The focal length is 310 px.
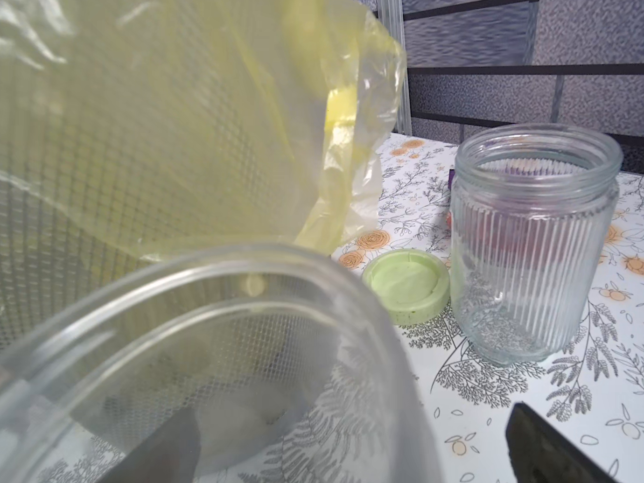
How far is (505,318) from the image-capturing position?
0.181 m

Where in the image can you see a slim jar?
(167, 378)

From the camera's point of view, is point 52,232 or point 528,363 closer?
point 52,232

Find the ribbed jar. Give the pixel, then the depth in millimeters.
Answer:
(531, 252), 151 millimeters

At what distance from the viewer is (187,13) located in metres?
0.085

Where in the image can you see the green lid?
[407,290]

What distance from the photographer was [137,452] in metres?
0.170

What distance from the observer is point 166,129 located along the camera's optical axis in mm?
92

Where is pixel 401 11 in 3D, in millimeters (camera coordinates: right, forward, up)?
(158, 607, 424)

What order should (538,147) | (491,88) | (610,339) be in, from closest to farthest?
(538,147) → (610,339) → (491,88)

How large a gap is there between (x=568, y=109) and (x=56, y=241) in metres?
0.600

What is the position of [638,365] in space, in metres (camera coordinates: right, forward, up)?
(0.205, 0.187, -0.075)

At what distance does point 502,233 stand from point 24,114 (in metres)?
0.179

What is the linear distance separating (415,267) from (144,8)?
10.43 inches

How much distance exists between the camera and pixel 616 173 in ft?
0.446

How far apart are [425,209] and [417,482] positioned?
0.286 meters

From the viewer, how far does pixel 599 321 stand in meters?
0.216

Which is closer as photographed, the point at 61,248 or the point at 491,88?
the point at 61,248

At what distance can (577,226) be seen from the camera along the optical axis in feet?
0.454

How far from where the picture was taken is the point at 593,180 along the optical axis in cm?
13.2
